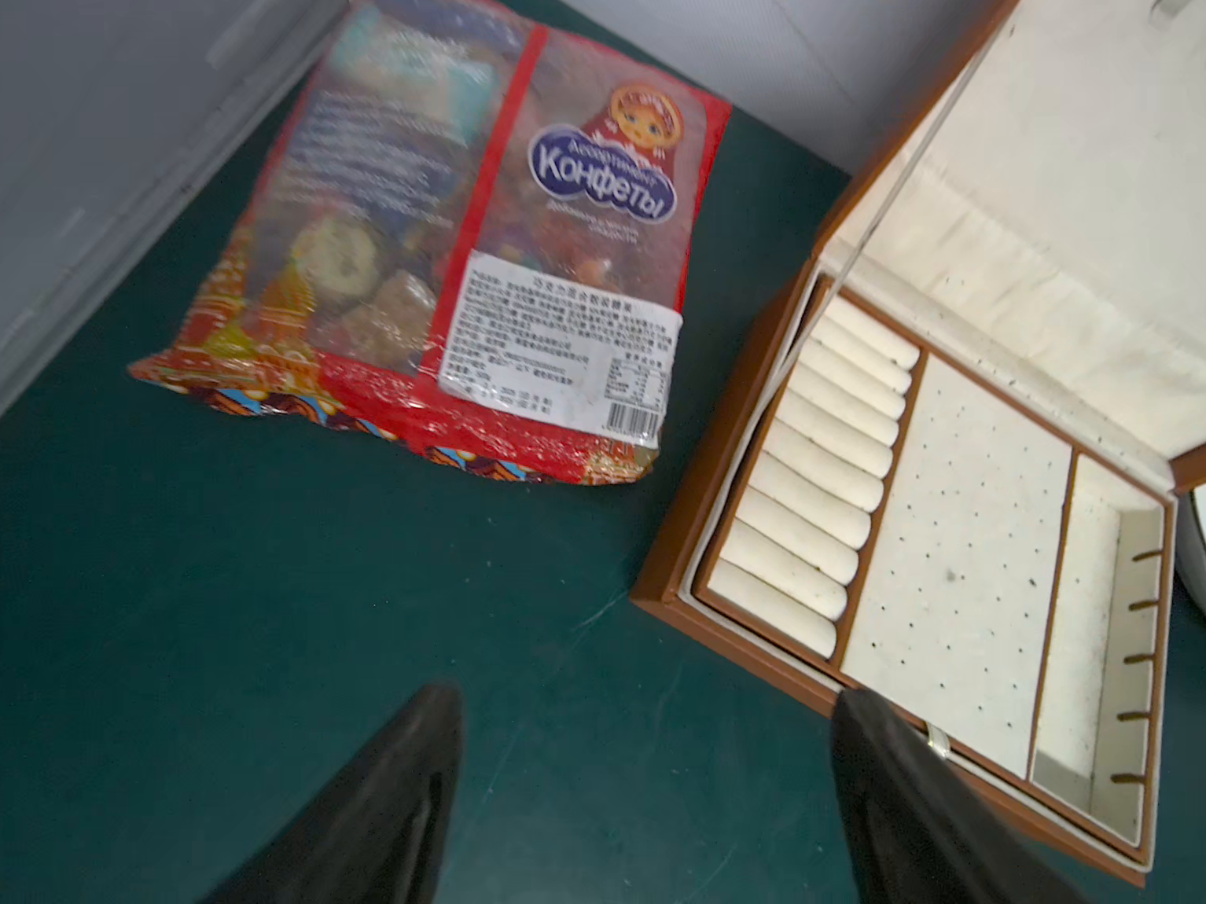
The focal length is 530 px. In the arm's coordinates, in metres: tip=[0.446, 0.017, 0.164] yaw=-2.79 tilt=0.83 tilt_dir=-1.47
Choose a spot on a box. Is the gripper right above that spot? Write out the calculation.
Box: pixel (1084, 336)
Where the gripper would land: (560, 652)
Offset right in the picture ≈ 0.235 m
Offset up in the picture ≈ 0.131 m
Picture right, in the arm's axes = (cos(yaw), sin(yaw)) = (cos(-2.79), sin(-2.79)) = (-0.939, -0.344)
Picture up, in the arm's axes = (-sin(yaw), cos(yaw)) = (0.344, -0.939)
Move = offset right × picture right + offset up × picture up = 0.235 × (-0.939, -0.344) + 0.131 × (0.344, -0.939) = (-0.176, -0.204) m
Target = tip + move = (0.446, 0.017) + (-0.176, -0.204) = (0.270, -0.187) m
Length of the move = √((-0.176)² + (-0.204)²) = 0.269 m
Lined up (within 0.02 m)? 0.269 ≥ 0.02, so no
